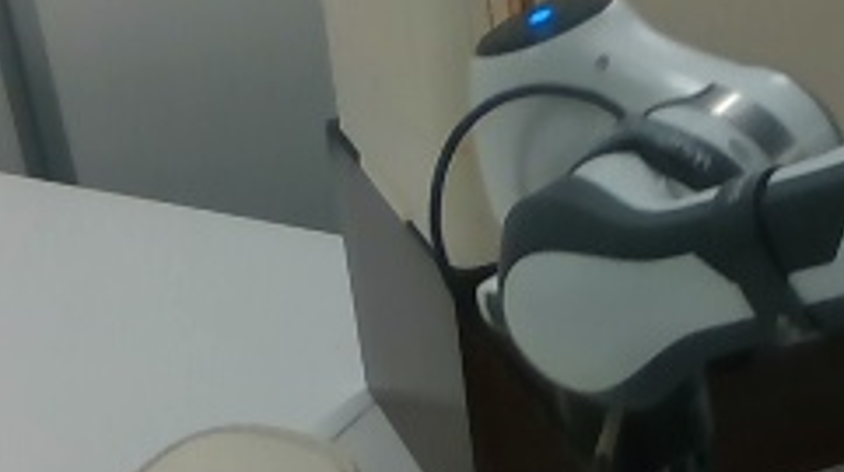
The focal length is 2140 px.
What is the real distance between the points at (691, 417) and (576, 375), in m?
0.178
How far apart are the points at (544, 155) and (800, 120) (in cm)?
11.7
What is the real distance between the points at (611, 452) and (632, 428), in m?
0.019
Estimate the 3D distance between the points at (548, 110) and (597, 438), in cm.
18.2
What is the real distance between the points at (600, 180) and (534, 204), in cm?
2.9
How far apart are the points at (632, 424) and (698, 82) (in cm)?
18.9
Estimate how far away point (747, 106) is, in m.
0.912
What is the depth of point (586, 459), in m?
1.066
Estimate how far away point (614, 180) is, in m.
0.872
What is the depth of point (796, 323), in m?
0.819
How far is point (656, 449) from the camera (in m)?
1.048
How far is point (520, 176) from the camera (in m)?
0.967
